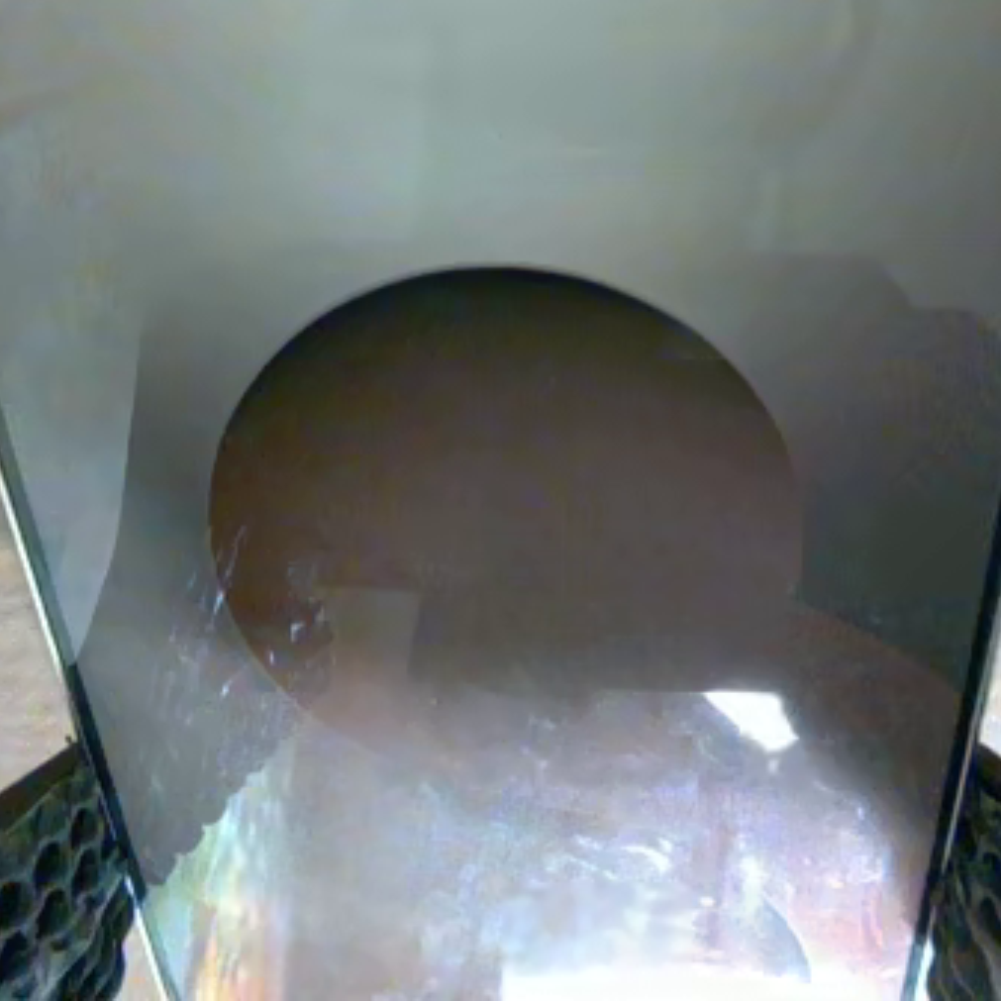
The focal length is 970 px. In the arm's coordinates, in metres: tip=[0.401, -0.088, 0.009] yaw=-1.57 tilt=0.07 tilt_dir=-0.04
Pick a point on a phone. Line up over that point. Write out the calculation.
Phone: pixel (506, 256)
Where the gripper would land: (500, 808)
Gap right in the picture: about 0.000 m
Gap up in the picture: about 0.055 m
Picture right, in the arm's axes = (cos(yaw), sin(yaw)) = (cos(-1.57), sin(-1.57)) = (0.001, -1.000)
Picture up, in the arm's axes = (-sin(yaw), cos(yaw)) = (1.000, 0.001)
Move = gap right * picture right + gap up * picture up = 0.000 * (0.001, -1.000) + 0.055 * (1.000, 0.001) = (0.055, 0.000) m
Target = tip + move = (0.401, -0.088) + (0.055, 0.000) = (0.456, -0.088) m
Length of the move = sqrt(0.055^2 + 0.000^2) = 0.055 m
Lined up before moving (within 0.02 m)? 0.055 >= 0.02, so no
